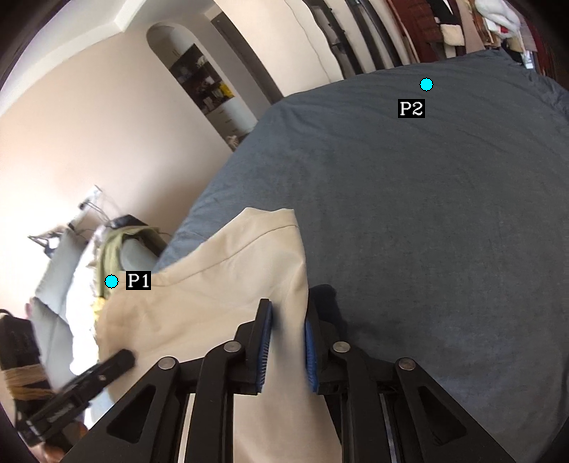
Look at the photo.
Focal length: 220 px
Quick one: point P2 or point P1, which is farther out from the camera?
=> Point P1
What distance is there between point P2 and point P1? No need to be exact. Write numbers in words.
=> One hundred forty-nine centimetres
